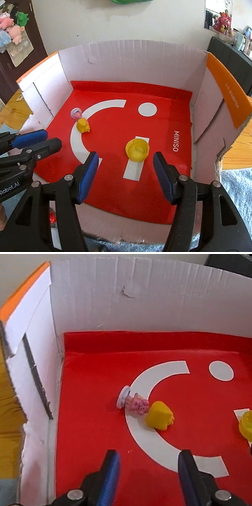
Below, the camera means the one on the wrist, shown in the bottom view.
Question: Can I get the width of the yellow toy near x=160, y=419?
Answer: From the image, the width of the yellow toy near x=160, y=419 is estimated at 0.9in.

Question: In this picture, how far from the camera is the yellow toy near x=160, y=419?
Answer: The distance between the lens and the yellow toy near x=160, y=419 is 6.7in.

